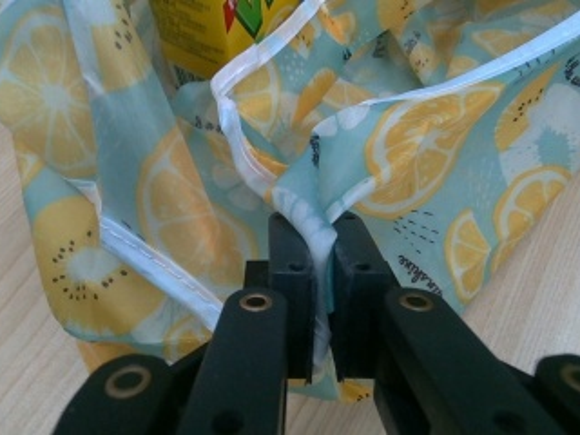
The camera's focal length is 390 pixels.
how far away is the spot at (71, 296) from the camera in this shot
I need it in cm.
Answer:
Roughly 12.2cm from the viewpoint.
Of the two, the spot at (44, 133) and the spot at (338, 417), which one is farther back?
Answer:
The more distant is the spot at (338, 417).
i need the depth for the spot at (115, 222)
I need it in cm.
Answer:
10.9cm or so.
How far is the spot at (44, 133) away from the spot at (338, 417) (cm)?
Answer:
Close to 14.9cm.
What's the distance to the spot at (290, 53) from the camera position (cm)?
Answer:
Depth: 16.4cm.
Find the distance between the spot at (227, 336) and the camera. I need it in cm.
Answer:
Roughly 6.2cm.
